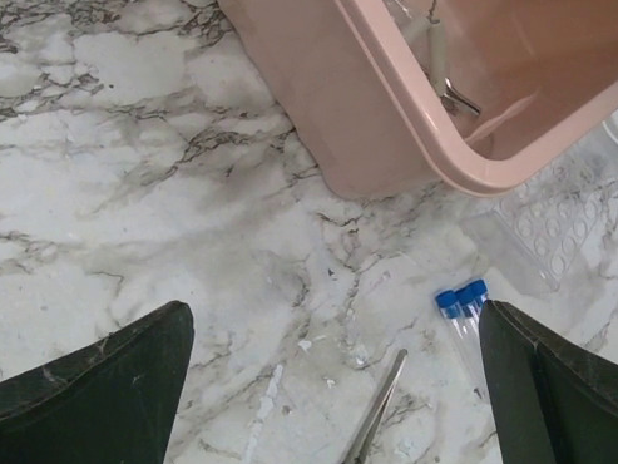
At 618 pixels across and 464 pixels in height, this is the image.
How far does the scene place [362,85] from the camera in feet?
0.773

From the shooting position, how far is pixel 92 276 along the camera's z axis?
11.30 inches

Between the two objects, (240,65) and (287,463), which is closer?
(287,463)

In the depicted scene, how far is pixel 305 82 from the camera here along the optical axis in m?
0.287

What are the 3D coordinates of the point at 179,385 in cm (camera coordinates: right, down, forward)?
(-3.2, 3.9, 14.1)

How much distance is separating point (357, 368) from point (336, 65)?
18.1 centimetres

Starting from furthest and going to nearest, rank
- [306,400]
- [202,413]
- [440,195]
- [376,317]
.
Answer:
[440,195] → [376,317] → [306,400] → [202,413]

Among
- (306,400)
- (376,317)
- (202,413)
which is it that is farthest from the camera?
(376,317)

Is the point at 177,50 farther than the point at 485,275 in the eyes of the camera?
No

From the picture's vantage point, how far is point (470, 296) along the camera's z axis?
0.358 meters

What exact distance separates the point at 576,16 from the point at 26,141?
0.327m

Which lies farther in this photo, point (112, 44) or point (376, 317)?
point (376, 317)

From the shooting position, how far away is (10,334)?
0.887ft

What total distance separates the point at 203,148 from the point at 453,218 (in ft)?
0.573

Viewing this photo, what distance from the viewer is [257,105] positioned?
33.5cm

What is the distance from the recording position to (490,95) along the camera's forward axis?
39.6 cm

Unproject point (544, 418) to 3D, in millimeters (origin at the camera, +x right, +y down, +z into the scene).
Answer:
(43, 34, 95)

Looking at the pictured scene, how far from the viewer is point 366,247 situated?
346 mm

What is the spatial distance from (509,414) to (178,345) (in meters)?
0.081

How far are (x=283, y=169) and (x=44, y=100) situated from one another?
0.130 m

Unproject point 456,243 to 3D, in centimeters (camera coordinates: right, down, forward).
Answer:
(10.4, 0.8, 37.3)

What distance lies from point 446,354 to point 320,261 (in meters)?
0.109

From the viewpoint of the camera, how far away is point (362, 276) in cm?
34.2
